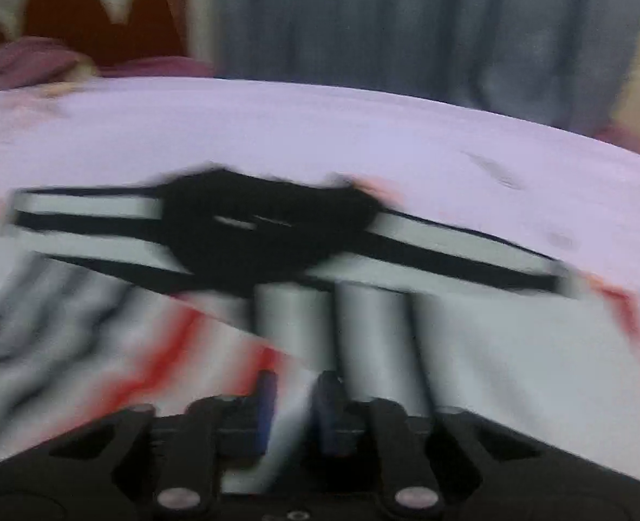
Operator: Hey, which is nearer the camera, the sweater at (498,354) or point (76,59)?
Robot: the sweater at (498,354)
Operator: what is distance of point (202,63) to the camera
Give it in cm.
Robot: approx. 138.3 centimeters
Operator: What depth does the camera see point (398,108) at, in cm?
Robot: approx. 40.9 centimeters
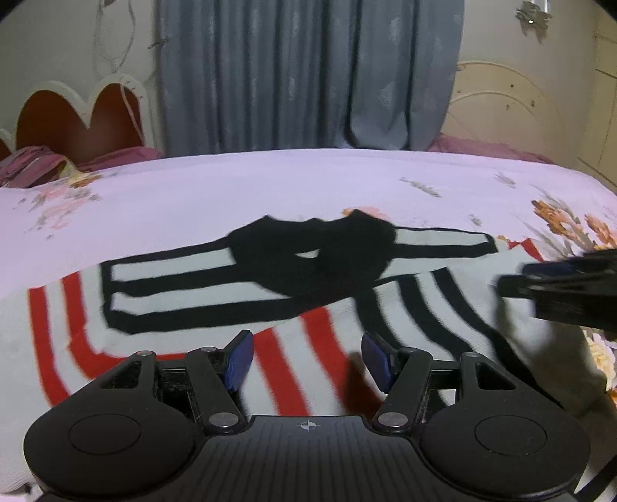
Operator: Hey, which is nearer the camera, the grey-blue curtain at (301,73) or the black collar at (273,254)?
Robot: the black collar
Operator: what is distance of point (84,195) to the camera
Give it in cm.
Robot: approx. 32.3 centimeters
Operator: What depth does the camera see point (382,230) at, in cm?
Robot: approx. 27.8 centimeters
